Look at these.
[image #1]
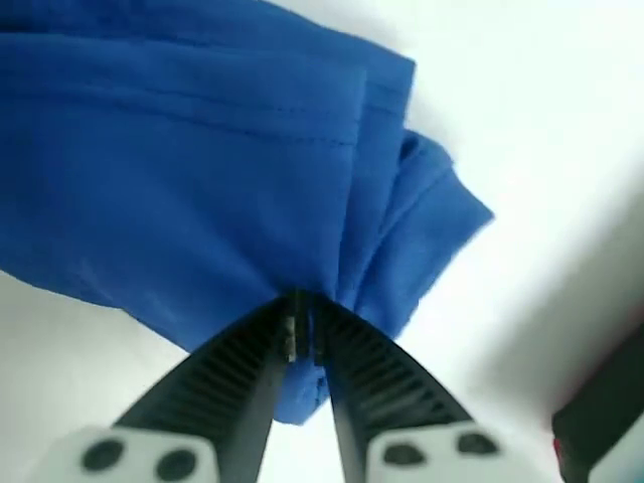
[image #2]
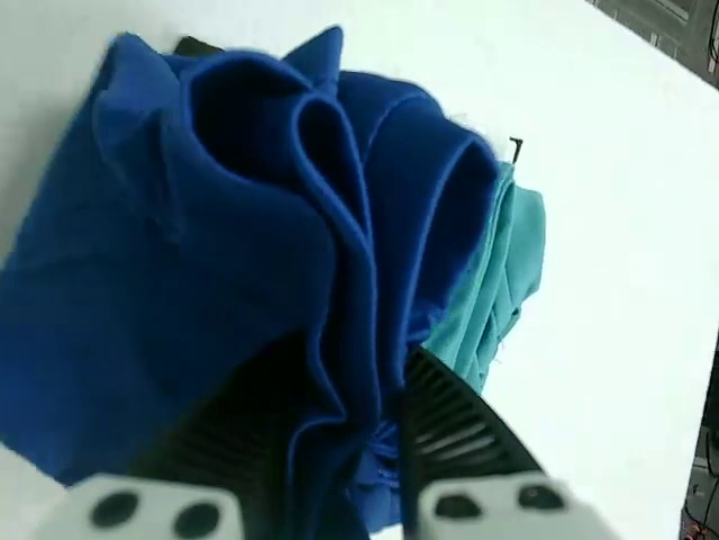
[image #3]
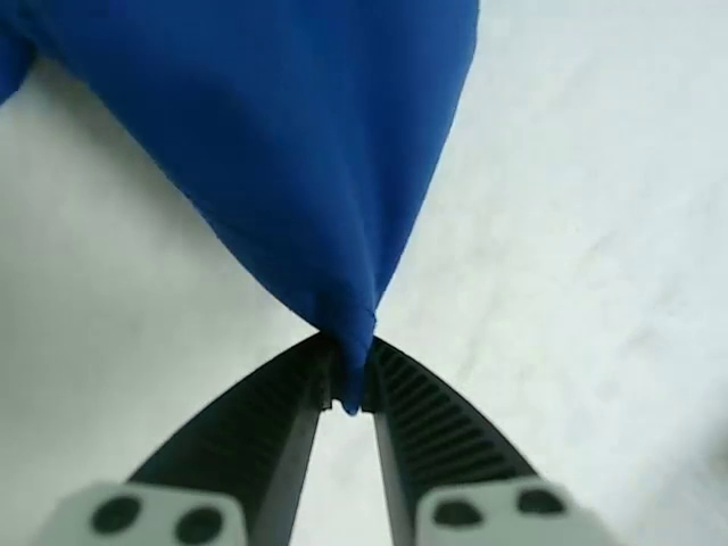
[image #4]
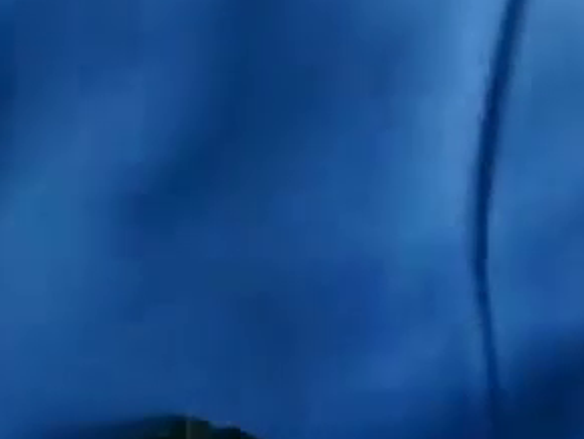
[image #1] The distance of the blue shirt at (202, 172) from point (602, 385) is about 14.6 cm.
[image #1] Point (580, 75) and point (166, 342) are 16.1 cm apart.
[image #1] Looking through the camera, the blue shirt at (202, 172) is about 13.5 cm away.
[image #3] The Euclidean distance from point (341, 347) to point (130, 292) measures 6.4 cm.
